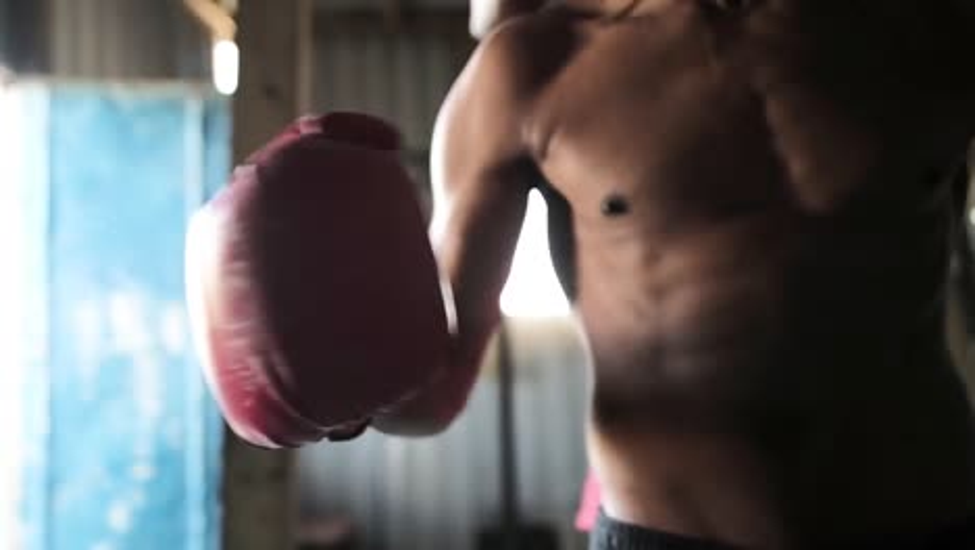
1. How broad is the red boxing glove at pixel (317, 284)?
Maybe 16.7 cm.
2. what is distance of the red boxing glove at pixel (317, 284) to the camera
112.6 cm from the camera.
